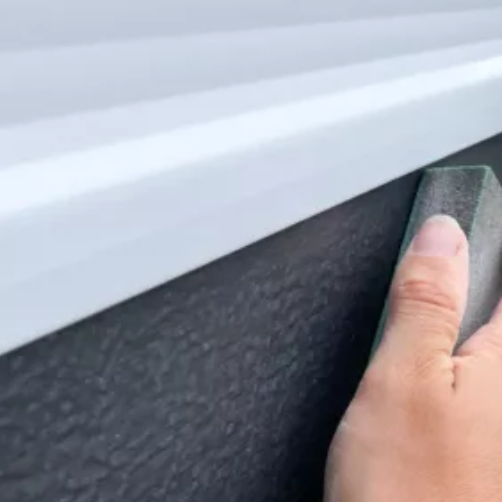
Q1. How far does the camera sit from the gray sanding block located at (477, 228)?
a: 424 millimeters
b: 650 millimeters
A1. b

